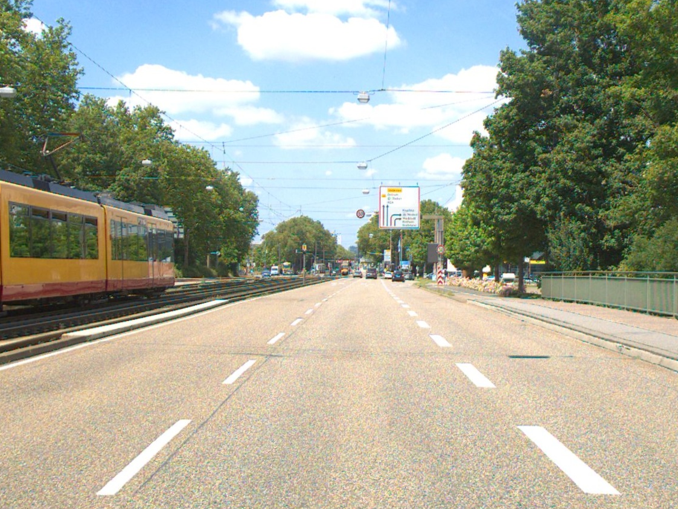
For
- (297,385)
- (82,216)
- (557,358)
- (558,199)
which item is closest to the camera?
(297,385)

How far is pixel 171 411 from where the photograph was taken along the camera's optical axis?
33.6 feet

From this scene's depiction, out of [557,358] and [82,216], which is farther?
[82,216]

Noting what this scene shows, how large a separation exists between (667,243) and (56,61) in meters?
37.7

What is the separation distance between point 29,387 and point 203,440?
4088 mm

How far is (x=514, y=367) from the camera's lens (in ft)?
48.8

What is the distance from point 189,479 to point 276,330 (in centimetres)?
1509

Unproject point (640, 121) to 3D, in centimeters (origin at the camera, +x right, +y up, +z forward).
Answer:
(1295, 545, 4155)

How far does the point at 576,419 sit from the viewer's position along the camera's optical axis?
996 centimetres

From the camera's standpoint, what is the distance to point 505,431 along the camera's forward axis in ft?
29.5

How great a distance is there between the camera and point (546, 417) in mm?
10033

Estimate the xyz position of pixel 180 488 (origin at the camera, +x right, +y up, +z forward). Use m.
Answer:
(-1.09, -1.53, 6.73)

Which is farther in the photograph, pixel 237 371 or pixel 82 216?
pixel 82 216

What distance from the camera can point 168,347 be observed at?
688 inches

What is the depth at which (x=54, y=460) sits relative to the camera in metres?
7.61

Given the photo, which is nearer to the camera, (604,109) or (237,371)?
(237,371)

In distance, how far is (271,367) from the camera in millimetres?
14669

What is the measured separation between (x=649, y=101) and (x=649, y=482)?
132 ft

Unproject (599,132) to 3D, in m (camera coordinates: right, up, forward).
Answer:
(11.87, 5.29, 44.10)

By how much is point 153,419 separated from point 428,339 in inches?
422

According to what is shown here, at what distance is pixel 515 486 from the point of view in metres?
6.80

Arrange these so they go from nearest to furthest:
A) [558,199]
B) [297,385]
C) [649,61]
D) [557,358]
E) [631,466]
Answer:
[631,466] < [297,385] < [557,358] < [649,61] < [558,199]

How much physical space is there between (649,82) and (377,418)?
31430mm
